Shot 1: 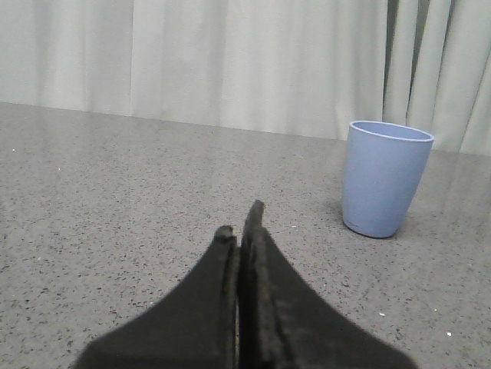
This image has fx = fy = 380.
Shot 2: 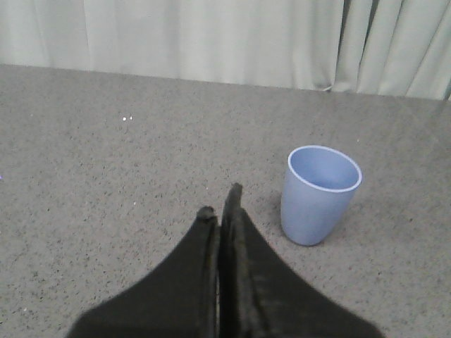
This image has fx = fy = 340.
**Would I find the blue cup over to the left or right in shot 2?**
right

